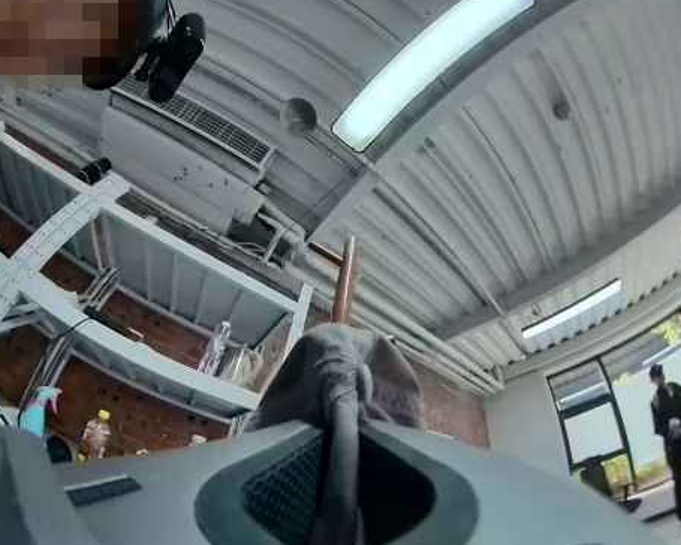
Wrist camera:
the spot at (371, 324)-the cap @ (343, 373) closer to camera:
cap @ (343, 373)
range the spot at (508, 150) to the cap @ (343, 373) (meters):
1.91
depth at the spot at (415, 285) (meters):
2.25
the spot at (430, 376) camera depth (meters):
2.52
Euclidean the spot at (520, 222)–the spot at (484, 409) (meters):
3.20
nearer the camera, the spot at (508, 150) or the spot at (419, 301):
spot at (508, 150)
line length the spot at (371, 324) to the spot at (419, 301) (meters):
0.71
straight-line distance the spot at (430, 376) to the spot at (415, 285) (meters):
1.25
